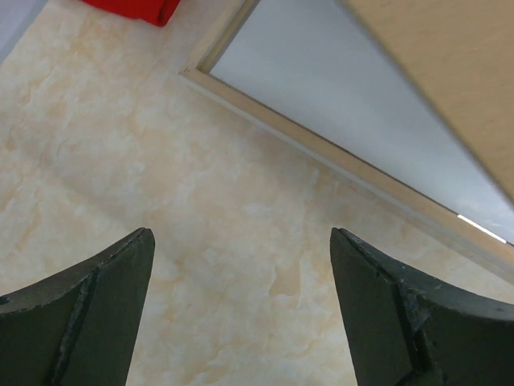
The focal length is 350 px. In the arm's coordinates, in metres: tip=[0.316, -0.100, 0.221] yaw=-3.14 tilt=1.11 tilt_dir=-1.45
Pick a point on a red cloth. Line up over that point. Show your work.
Red cloth: at (153, 16)
Spot straight below the gripper: (289, 258)
Gap right in the picture ≈ -0.147 m
Gap up in the picture ≈ 0.276 m
Picture right, in the arm's axes = (cos(yaw), sin(yaw)) = (cos(-3.14), sin(-3.14)) = (-1.000, -0.002)
Picture up, in the arm's axes = (-sin(yaw), cos(yaw)) = (0.002, -1.000)
Move = gap right × picture right + gap up × picture up = -0.147 × (-1.000, -0.002) + 0.276 × (0.002, -1.000) = (0.148, -0.276) m
Target = tip + move = (0.316, -0.100) + (0.148, -0.276) = (0.464, -0.376) m
Distance to move = √(0.148² + (-0.276)²) = 0.313 m
Already lined up (within 0.02 m)? 0.313 ≥ 0.02, so no
